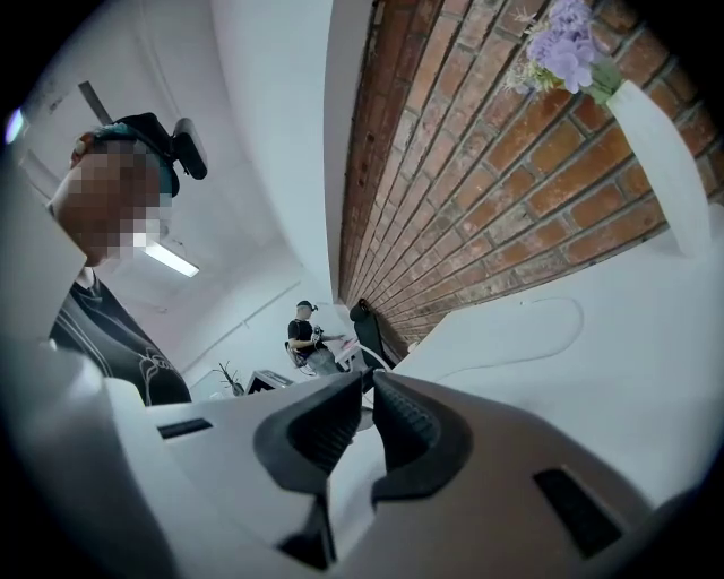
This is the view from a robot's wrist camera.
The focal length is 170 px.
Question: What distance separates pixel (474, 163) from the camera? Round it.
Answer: Roughly 0.3 metres.

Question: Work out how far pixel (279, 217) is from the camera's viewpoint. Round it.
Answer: Roughly 2.0 metres.

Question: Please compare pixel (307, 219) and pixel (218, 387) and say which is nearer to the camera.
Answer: Pixel (307, 219).

